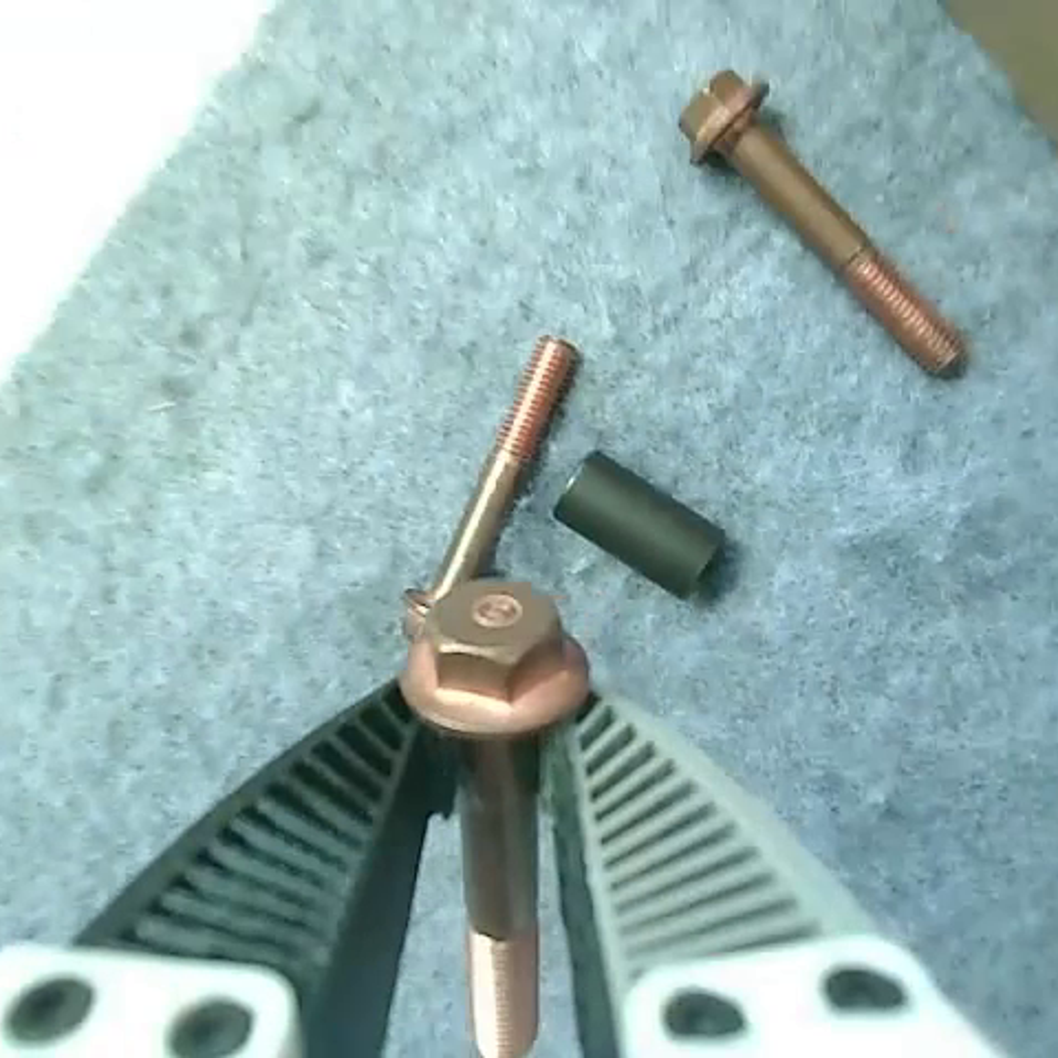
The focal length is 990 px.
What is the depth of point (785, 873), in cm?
8.4
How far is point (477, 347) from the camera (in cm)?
23.0
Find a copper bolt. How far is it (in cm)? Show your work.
Pixel: (721, 122)
Edge pixels: (704, 89), (910, 356)
Size in pixels = √((910 - 704)² + (356 - 89)²) = 337 px
True size ≈ 6.8 cm
Distance from the camera = focal length · true size / size in pixels = 990 · 6.8 / 337 = 20.0 cm
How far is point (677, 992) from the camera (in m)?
0.072
